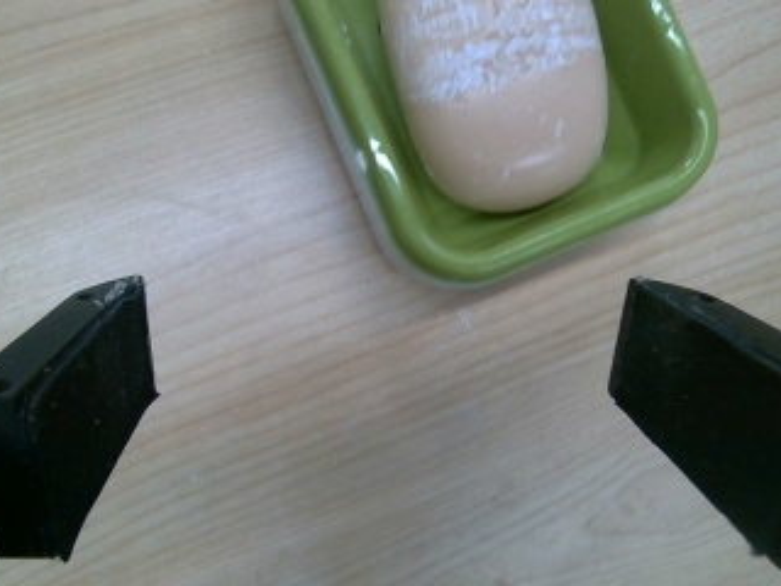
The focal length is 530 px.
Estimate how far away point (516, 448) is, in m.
0.168
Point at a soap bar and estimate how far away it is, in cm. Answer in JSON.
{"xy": [496, 59], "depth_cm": 13.5}
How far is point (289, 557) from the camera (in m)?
0.166
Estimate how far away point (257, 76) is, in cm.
17.2
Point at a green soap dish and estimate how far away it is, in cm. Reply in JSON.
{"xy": [462, 247], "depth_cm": 13.5}
